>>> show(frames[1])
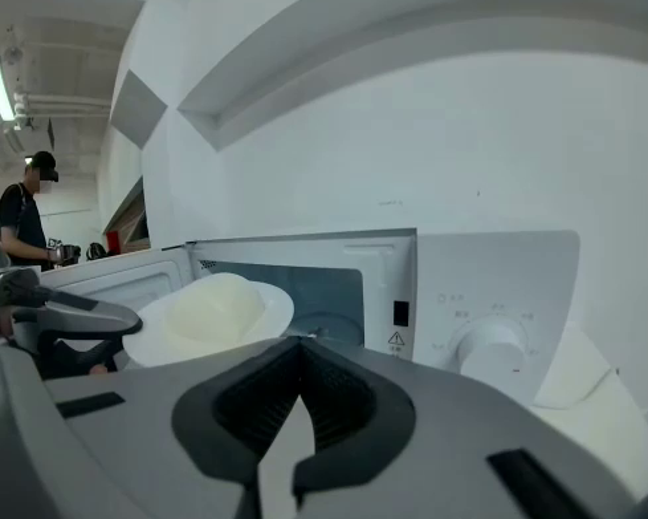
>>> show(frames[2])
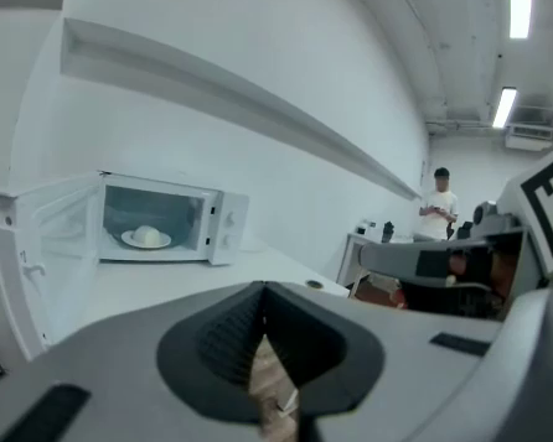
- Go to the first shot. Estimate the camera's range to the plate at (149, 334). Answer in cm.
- 12.0 centimeters
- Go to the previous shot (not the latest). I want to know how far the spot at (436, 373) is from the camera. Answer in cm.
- 7.2 centimeters
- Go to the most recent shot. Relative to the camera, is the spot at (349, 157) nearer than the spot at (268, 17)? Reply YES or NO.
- NO
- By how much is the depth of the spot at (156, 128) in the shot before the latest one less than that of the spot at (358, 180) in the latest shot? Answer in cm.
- 113.4 centimeters
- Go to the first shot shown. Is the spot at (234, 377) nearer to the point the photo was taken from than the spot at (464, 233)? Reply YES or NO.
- YES
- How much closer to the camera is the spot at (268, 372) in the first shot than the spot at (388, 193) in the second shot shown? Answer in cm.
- 217.6 centimeters
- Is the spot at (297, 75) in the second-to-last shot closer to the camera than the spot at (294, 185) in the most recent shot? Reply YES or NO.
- YES
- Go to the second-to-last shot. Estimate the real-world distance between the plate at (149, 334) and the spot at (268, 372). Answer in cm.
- 11.8 centimeters
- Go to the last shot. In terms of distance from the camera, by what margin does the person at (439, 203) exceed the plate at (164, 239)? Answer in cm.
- 133.0 centimeters
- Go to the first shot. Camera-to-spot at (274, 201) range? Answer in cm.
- 53.2 centimeters
